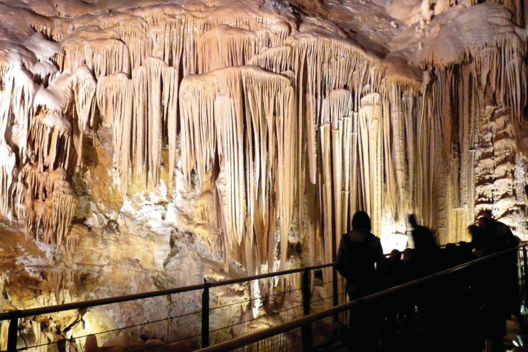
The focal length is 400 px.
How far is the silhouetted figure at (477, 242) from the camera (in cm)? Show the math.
Edges: (473, 224), (482, 256)
Physical span: about 33.8 cm
Span in pixels = sqrt((482 - 473)^2 + (256 - 224)^2) = 33 px
Distance = focal length * physical span / span in pixels = 400 * 33.8 / 33 = 409.7 cm
